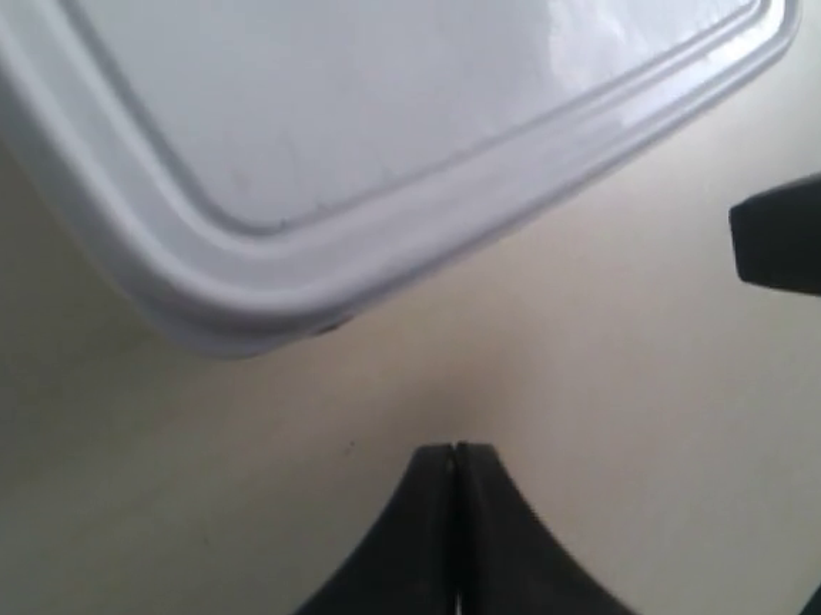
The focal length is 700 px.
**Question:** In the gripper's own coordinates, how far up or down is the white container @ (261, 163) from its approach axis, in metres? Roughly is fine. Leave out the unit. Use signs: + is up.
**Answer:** +0.06

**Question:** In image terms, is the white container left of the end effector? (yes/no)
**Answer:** Yes.

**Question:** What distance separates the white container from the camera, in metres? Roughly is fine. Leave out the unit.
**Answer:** 0.10

